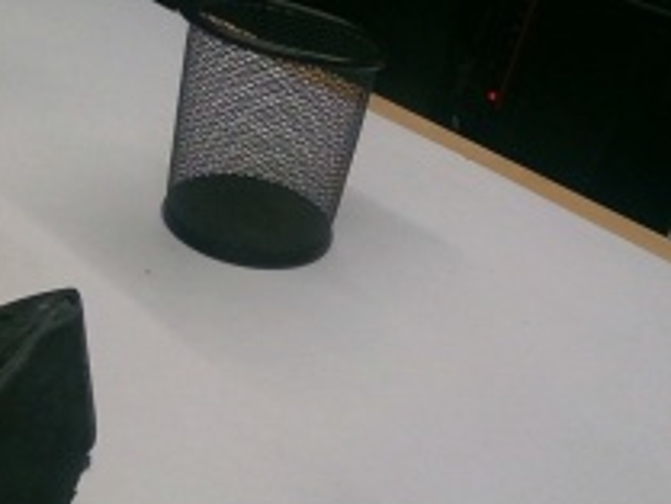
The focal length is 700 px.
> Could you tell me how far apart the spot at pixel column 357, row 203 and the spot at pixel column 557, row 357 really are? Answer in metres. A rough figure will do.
About 0.14m.
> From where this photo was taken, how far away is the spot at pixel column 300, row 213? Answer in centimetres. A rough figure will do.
About 31cm.
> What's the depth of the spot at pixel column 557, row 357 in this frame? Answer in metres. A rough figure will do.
About 0.31m.
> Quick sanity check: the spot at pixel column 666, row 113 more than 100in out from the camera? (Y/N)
N.
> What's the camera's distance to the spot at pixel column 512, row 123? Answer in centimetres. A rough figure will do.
About 199cm.
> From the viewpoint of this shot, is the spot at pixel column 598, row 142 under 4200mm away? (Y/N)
Y.
